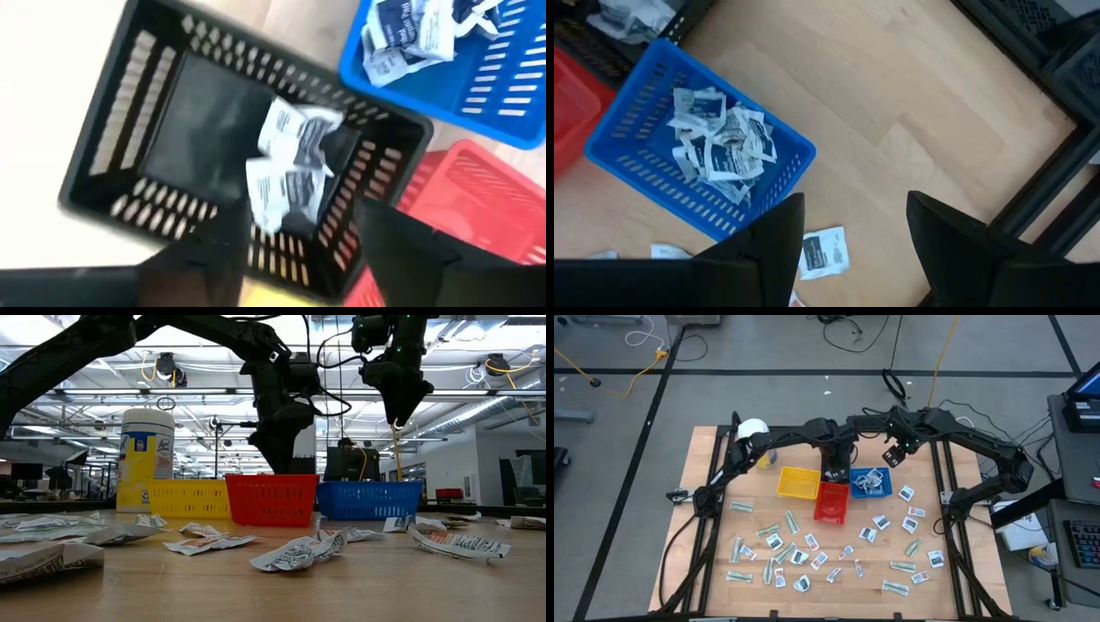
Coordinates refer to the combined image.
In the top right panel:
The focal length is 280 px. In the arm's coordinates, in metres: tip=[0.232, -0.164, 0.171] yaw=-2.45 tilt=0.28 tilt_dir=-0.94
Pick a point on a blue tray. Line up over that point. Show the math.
Blue tray: at (700, 162)
Spot straight below the gripper: (835, 160)
Offset right in the picture: about -0.117 m
Offset up in the picture: about 0.003 m
Picture right, in the arm's axes = (cos(yaw), sin(yaw)) = (cos(-2.45), sin(-2.45)) = (-0.770, -0.638)
Picture up, in the arm's axes = (-sin(yaw), cos(yaw)) = (0.638, -0.770)
Move = offset right * picture right + offset up * picture up = -0.117 * (-0.770, -0.638) + 0.003 * (0.638, -0.770) = (0.092, 0.072) m
Goal = tip + move = (0.232, -0.164) + (0.092, 0.072) = (0.324, -0.092) m
Distance to move = sqrt(0.092^2 + 0.072^2) = 0.117 m
Lined up before moving (within 0.02 m)? 0.117 >= 0.02, so no
